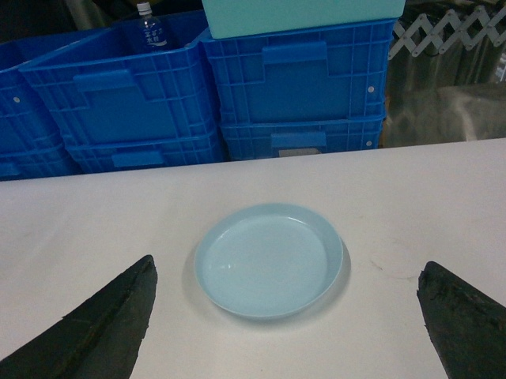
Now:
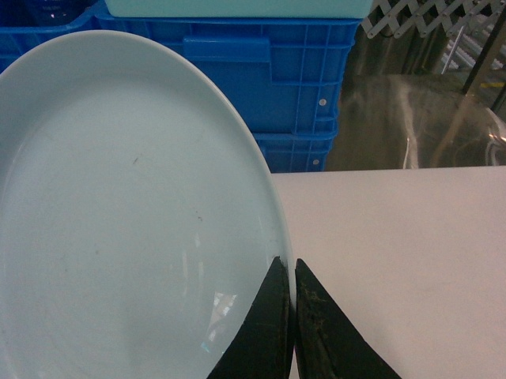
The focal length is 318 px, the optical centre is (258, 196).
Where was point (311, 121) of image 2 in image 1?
[362, 107]
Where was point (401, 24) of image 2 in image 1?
[445, 41]
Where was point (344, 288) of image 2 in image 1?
[399, 223]
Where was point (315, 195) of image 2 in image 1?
[369, 164]
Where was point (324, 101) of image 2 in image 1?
[372, 88]
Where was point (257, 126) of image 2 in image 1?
[318, 115]
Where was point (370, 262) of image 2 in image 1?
[421, 206]
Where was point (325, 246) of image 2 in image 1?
[381, 197]
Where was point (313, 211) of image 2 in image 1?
[369, 175]
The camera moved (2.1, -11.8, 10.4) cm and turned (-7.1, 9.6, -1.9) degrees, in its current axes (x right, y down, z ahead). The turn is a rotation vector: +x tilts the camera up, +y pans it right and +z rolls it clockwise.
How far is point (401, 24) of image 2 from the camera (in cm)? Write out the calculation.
Same point in image 1: (445, 41)
Lens distortion: small
With the camera's turn undone = (445, 41) rotated by (7.1, -9.6, 1.9) degrees = (394, 10)
Parallax in y = 10 - 24 = -14 px
Pixels from centre = 10 - 196 = -186 px
Depth = (focal length * move down - pixels from centre * move ahead) / parallax = (318 * (-11.8) - (-186) * 10.4) / (-14) = (-3752.4 - (-1934.4)) / (-14) = -1818 / (-14) = 129.9 cm
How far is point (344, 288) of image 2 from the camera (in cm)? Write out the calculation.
Same point in image 1: (399, 223)
Lens distortion: small
With the camera's turn undone = (399, 223) rotated by (7.1, -9.6, 1.9) degrees = (338, 187)
Parallax in y = 187 - 288 = -101 px
Pixels from centre = 187 - 196 = -9 px
Depth = (focal length * move down - pixels from centre * move ahead) / parallax = (318 * (-11.8) - (-9) * 10.4) / (-101) = (-3752.4 - (-93.6)) / (-101) = -3658.8 / (-101) = 36.2 cm
